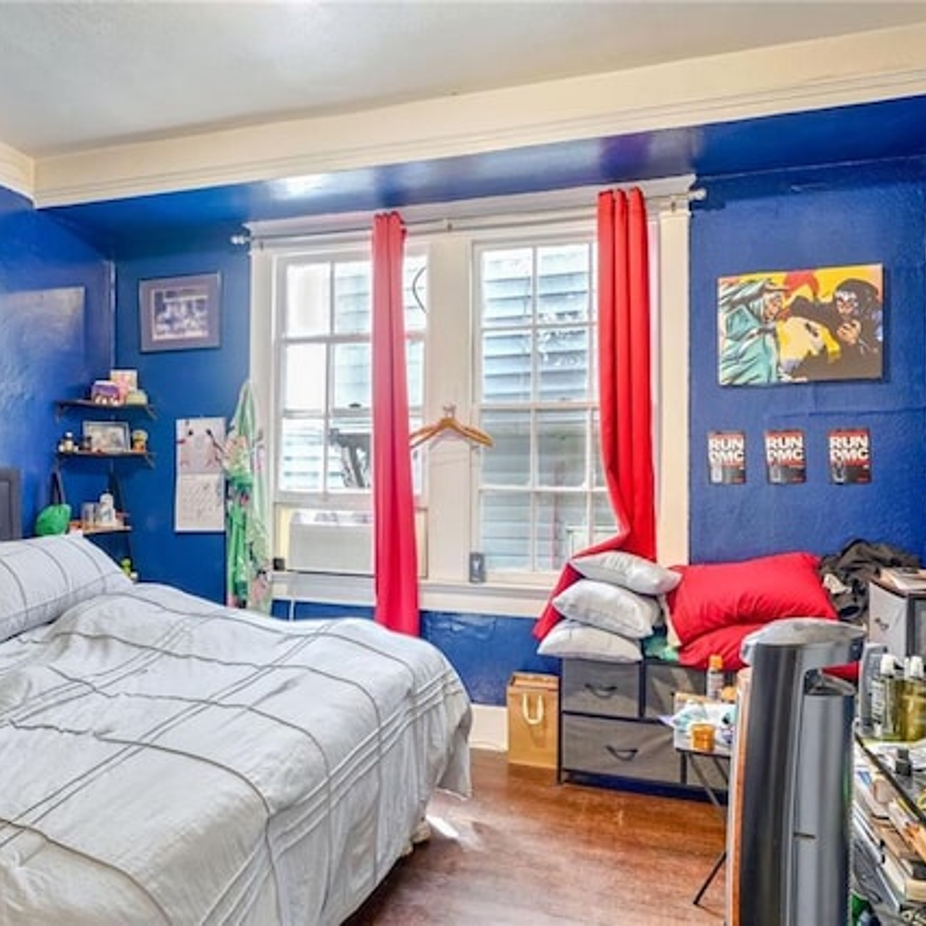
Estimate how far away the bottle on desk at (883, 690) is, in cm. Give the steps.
Edge pixels: (887, 652), (881, 739)
Physical size ≈ 21.9 cm
Apparent size = √((887 - 881)² + (739 - 652)²) = 87 px
Focal length ≈ 750 px
Distance = focal length · physical size / apparent size = 750 · 21.9 / 87 = 188.8 cm
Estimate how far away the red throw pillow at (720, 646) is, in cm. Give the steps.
Edge pixels: (679, 663), (761, 627)
Physical size ≈ 32.6 cm
Apparent size = √((761 - 679)² + (663 - 627)²) = 90 px
Distance = focal length · physical size / apparent size = 750 · 32.6 / 90 = 271.7 cm
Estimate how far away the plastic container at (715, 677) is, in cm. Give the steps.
Edge pixels: (715, 654), (715, 700)
Physical size ≈ 16.1 cm
Apparent size = 700 - 654 = 46 px
Distance = focal length · physical size / apparent size = 750 · 16.1 / 46 = 262.5 cm
